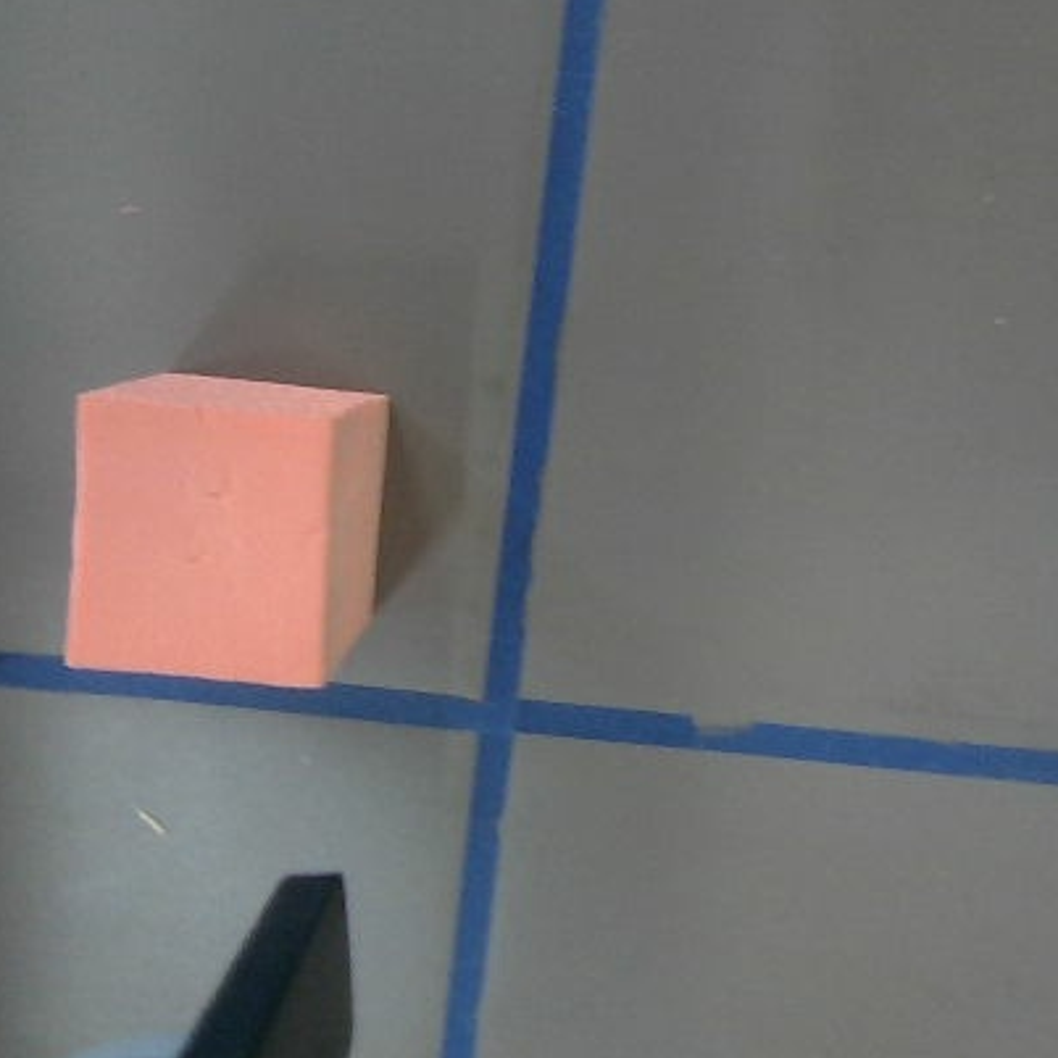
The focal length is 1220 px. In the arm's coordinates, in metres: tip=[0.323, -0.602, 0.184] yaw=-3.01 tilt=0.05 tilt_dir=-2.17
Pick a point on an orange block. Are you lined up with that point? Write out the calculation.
Orange block: pixel (227, 522)
Spot straight below the gripper: (649, 619)
Error right in the image ≈ -0.095 m
Error up in the image ≈ 0.037 m
Image right, in the arm's axes = (cos(yaw), sin(yaw)) = (cos(-3.01), sin(-3.01)) = (-0.991, -0.131)
Image up, in the arm's axes = (-sin(yaw), cos(yaw)) = (0.131, -0.991)
Move = error right × image right + error up × image up = -0.095 × (-0.991, -0.131) + 0.037 × (0.131, -0.991) = (0.099, -0.024) m
New position = tip + move = (0.323, -0.602) + (0.099, -0.024) = (0.422, -0.626) m
Length of the move = √(0.099² + (-0.024)²) = 0.102 m
Lined up (within 0.02 m)? 0.102 ≥ 0.02, so no
